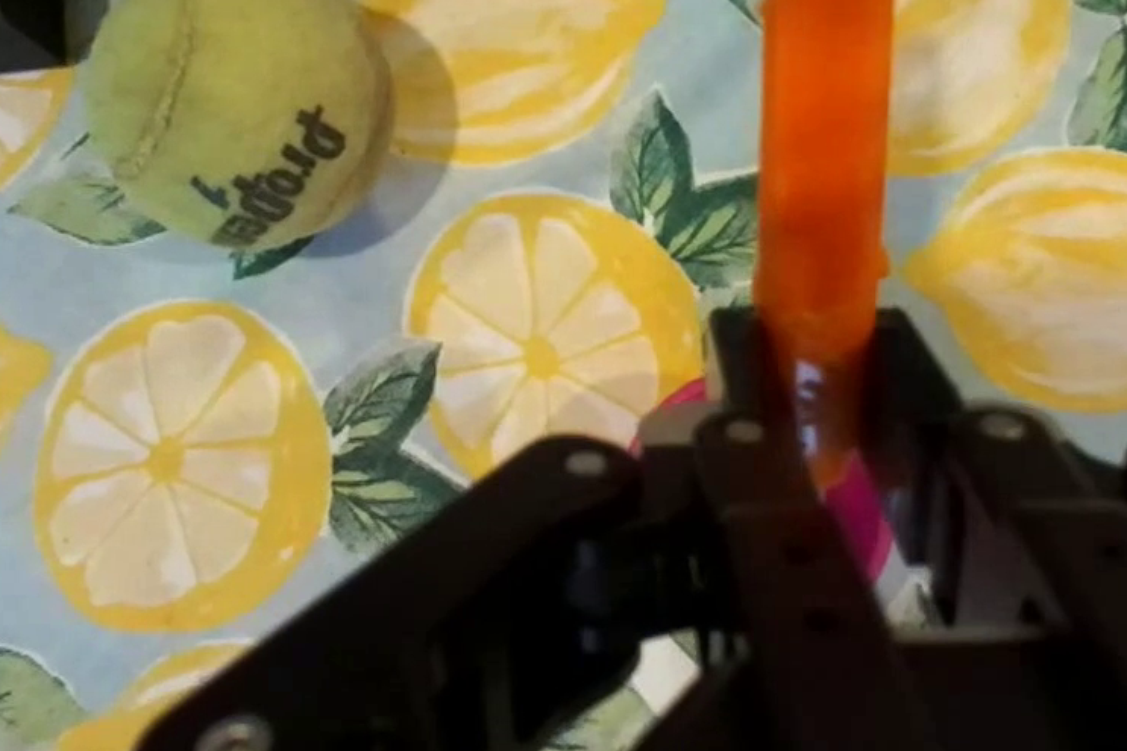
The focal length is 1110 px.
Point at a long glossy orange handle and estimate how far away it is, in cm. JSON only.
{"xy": [827, 9], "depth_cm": 14.6}
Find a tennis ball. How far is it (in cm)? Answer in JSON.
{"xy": [234, 78], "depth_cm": 22.3}
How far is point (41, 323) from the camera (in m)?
0.279
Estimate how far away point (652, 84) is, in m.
0.289
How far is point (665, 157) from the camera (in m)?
0.285
